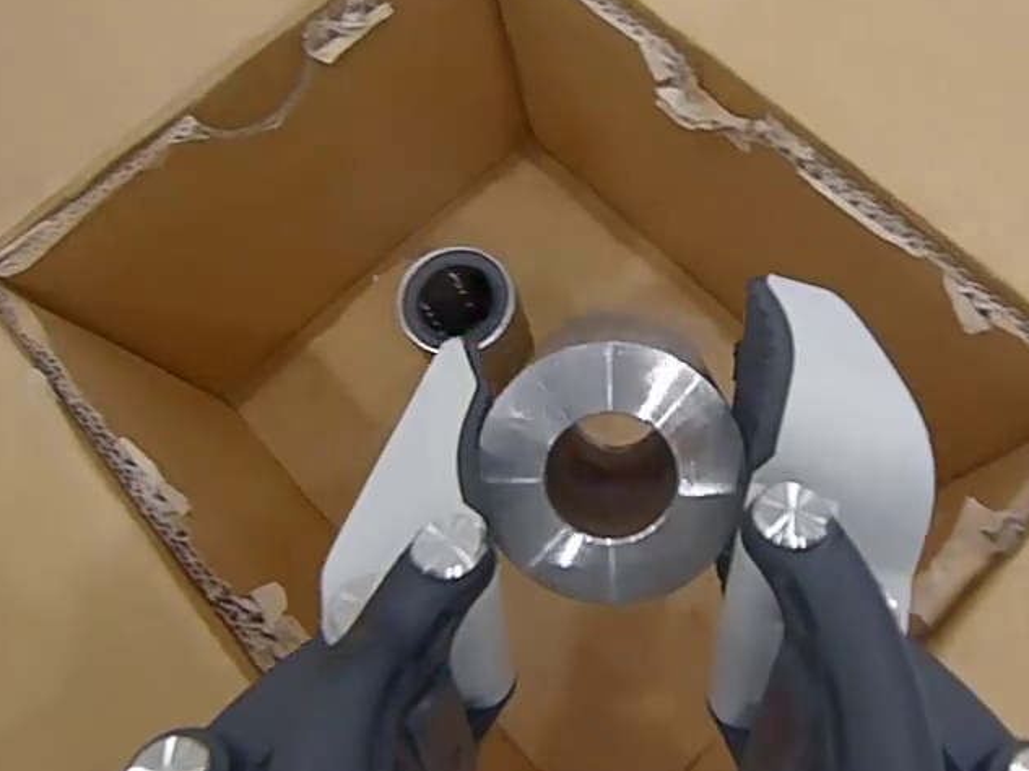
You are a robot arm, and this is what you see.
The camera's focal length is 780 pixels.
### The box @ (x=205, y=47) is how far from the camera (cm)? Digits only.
28

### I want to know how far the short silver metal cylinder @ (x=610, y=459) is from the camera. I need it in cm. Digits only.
11

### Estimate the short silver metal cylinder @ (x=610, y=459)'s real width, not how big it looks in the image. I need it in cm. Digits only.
4

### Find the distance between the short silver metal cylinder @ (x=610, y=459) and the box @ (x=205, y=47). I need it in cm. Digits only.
26

